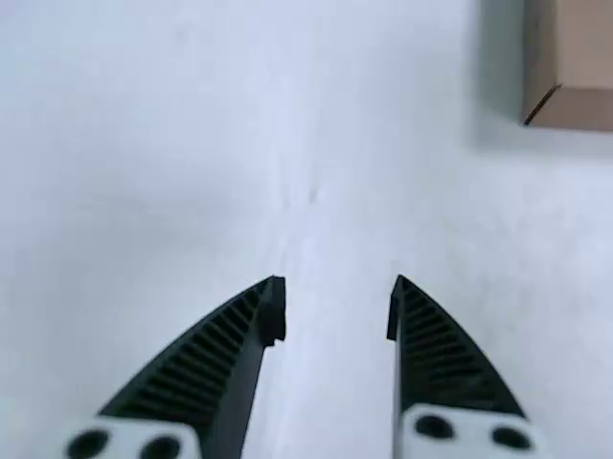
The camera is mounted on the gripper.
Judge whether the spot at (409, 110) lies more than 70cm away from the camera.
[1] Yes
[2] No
[2]
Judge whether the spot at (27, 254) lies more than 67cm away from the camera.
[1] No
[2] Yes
[1]
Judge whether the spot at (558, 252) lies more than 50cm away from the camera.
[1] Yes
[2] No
[2]
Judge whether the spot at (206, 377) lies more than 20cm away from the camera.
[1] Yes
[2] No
[2]
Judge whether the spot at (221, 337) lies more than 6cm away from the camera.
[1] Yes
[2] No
[1]
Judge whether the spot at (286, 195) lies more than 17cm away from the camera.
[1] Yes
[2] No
[1]
